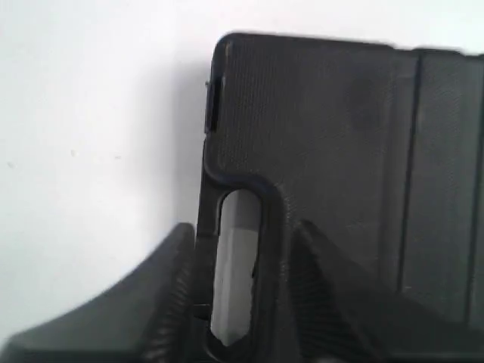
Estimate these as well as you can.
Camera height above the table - 27.5 centimetres.
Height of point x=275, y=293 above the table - 6.0 centimetres.
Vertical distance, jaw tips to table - 15.5 centimetres.
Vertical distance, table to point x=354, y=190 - 5.8 centimetres.
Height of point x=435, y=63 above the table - 5.6 centimetres.
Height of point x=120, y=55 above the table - 0.0 centimetres.
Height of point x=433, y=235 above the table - 5.7 centimetres.
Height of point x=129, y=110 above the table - 0.0 centimetres.
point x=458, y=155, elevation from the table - 5.7 centimetres.
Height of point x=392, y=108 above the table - 5.7 centimetres.
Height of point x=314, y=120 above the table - 5.7 centimetres.
